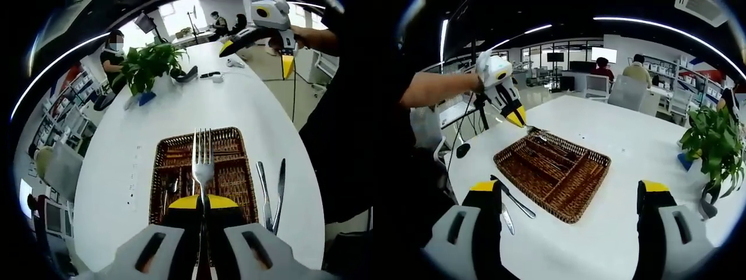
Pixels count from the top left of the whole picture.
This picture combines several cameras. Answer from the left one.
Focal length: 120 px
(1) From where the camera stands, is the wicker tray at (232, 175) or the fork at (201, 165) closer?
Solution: fork
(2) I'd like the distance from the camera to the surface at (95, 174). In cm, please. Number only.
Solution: 46
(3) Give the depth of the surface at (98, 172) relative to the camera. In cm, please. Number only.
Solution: 46
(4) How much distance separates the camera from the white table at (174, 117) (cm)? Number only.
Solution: 51
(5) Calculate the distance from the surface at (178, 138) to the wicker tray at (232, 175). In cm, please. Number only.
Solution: 19
